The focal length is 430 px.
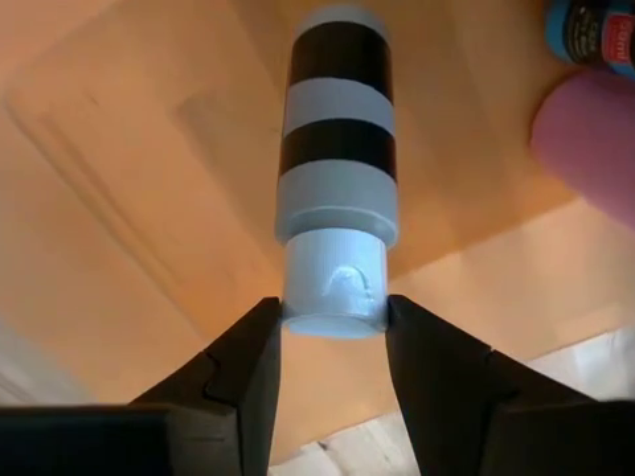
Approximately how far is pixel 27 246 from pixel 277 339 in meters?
0.170

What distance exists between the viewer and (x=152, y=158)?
0.182 metres

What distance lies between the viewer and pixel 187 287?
0.221 meters

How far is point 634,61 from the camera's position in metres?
0.132

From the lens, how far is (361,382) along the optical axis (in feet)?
0.903

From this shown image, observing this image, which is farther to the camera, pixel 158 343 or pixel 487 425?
pixel 158 343

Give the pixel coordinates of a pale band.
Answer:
(338, 101)

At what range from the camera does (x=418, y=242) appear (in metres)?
0.223

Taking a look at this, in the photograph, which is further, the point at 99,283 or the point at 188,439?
the point at 99,283

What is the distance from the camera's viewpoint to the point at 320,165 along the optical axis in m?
0.104

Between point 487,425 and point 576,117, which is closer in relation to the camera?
point 487,425

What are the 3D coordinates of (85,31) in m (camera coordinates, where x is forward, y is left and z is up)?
(0.153, 0.085, 0.076)

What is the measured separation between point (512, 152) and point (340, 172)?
0.132 m

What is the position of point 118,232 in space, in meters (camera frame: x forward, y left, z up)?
(0.199, 0.094, 0.003)

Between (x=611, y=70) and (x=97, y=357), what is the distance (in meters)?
0.272

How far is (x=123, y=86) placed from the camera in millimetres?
165

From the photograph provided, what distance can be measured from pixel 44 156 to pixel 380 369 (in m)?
0.216

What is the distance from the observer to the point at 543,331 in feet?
0.887
